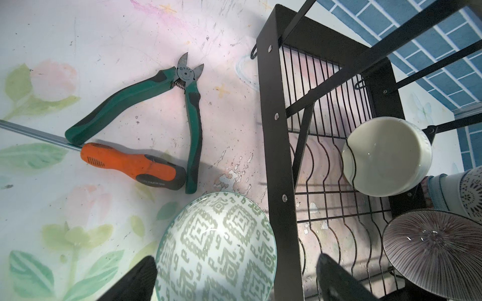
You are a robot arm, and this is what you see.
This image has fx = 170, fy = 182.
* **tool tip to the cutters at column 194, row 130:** 15.6 centimetres
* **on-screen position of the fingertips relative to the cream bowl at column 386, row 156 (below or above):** below
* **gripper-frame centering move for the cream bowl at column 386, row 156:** right: 24.0 centimetres, down: 2.0 centimetres
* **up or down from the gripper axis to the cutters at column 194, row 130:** up
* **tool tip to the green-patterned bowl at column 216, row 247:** 12.3 centimetres
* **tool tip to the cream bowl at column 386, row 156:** 29.8 centimetres
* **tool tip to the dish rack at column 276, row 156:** 14.4 centimetres
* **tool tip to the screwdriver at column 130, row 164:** 14.0 centimetres
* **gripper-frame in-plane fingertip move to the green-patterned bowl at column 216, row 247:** left: 2.0 centimetres, down: 9.0 centimetres
